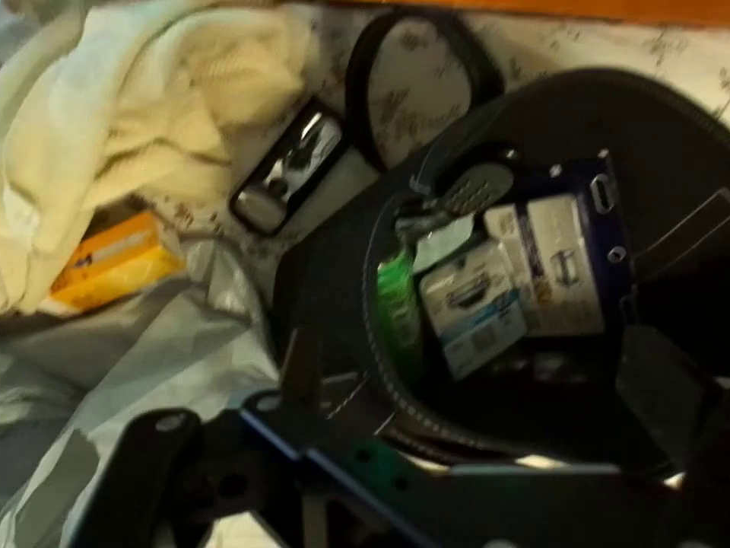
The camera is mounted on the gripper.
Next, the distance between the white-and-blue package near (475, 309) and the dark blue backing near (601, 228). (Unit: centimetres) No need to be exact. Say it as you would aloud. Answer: Thirteen centimetres
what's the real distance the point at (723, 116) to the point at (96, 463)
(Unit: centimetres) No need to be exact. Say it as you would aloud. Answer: Seventy-one centimetres
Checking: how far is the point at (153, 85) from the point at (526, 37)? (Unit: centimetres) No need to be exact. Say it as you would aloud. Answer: Thirty-nine centimetres
